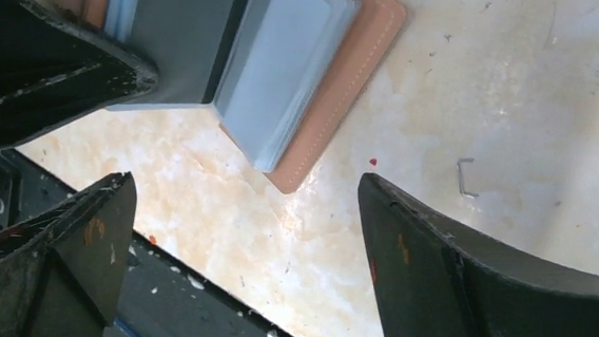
Prompt: If the gripper moves 3.6cm in the direction it points, is it still short of the brown cover near (x=378, y=23), or not? Return a boolean.
Response: true

Prompt: Looking at the image, does the brown cover near (x=378, y=23) sit to the right of the end effector? Return a boolean.
Response: true

